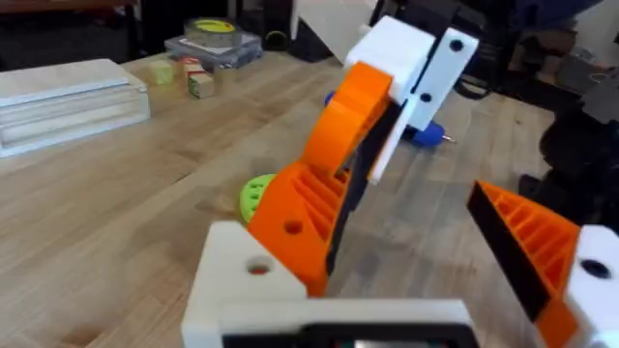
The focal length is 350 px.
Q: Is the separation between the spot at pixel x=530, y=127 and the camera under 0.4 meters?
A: No.
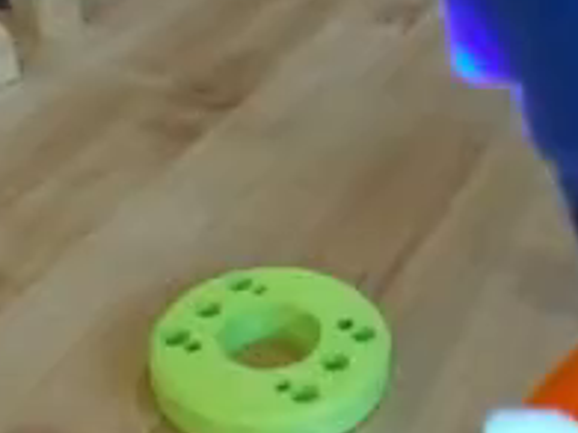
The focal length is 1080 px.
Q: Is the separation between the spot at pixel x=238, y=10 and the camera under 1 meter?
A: Yes.
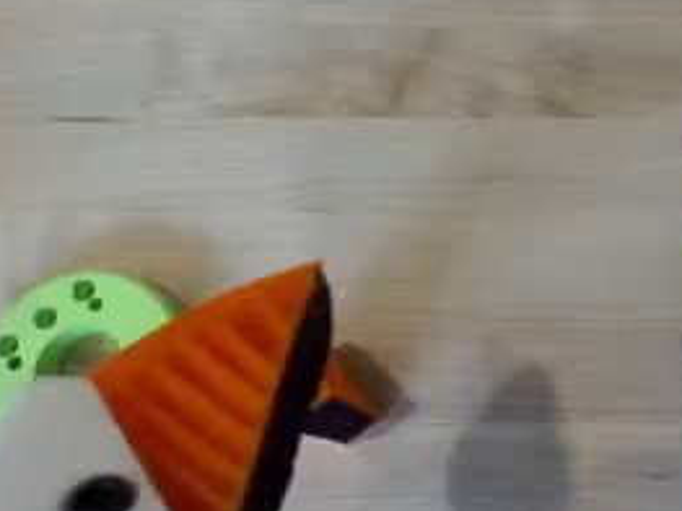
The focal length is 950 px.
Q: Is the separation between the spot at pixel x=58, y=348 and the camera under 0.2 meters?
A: No.
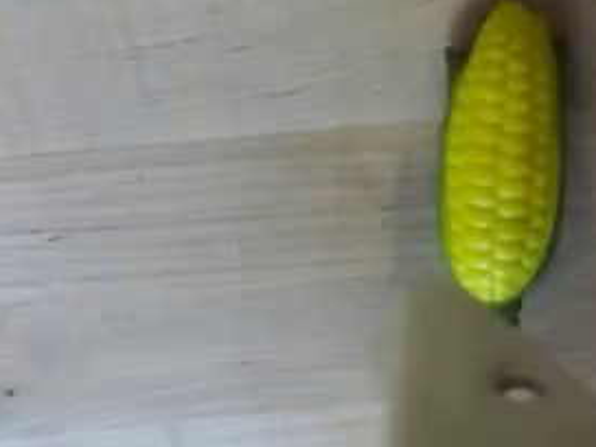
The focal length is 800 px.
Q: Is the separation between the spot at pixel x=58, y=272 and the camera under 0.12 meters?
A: No.
